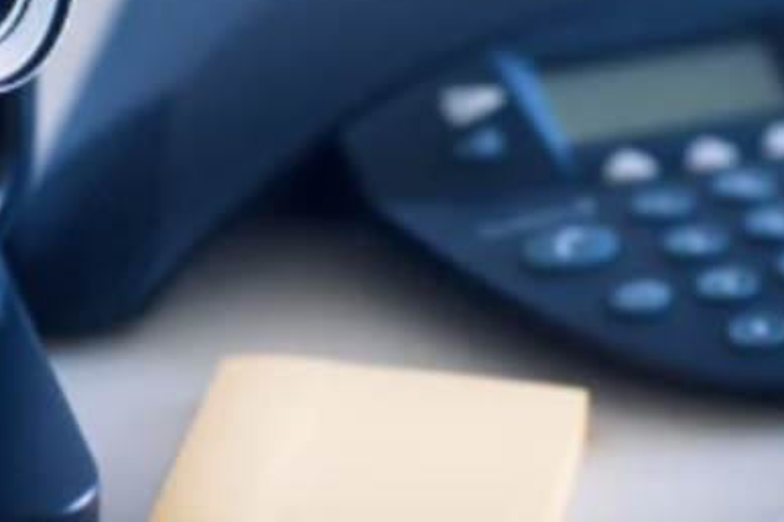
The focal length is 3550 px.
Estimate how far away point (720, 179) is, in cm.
81.4
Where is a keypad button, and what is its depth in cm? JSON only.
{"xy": [573, 248], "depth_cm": 79.7}
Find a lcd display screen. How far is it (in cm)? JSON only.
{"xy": [667, 92], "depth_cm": 84.8}
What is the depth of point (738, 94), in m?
0.848
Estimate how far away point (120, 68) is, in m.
0.852
